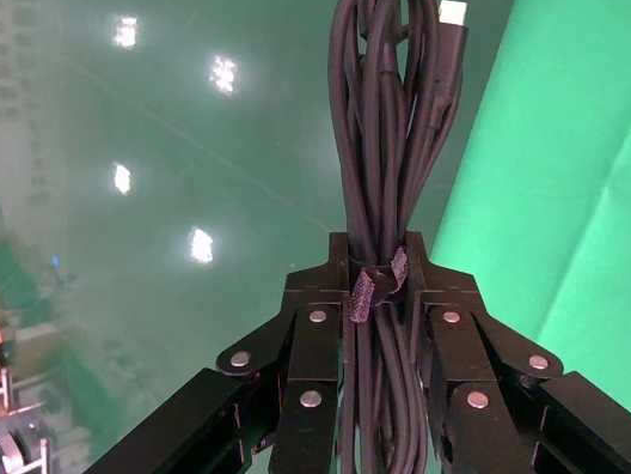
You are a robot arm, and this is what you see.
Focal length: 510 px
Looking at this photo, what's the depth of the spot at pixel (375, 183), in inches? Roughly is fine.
Around 6 inches.
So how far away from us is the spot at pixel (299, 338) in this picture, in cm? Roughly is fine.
Around 11 centimetres.
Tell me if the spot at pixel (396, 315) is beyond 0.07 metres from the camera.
Yes.
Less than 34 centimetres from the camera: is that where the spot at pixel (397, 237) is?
Yes.
